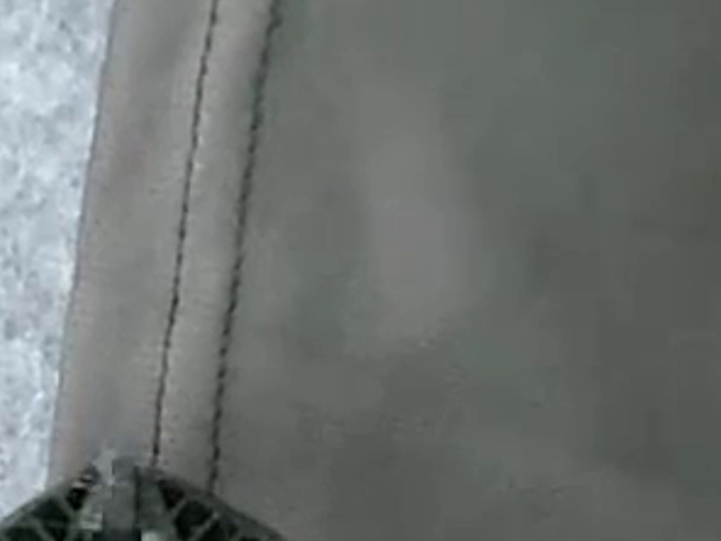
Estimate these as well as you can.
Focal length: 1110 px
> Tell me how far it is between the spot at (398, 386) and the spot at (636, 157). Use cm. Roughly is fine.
about 4 cm
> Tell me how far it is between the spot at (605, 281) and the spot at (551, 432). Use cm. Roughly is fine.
about 2 cm
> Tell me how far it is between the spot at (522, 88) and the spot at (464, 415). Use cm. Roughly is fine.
about 4 cm
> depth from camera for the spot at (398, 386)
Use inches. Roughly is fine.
about 5 in
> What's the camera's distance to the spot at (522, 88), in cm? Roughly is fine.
about 13 cm
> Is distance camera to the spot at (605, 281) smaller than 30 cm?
yes
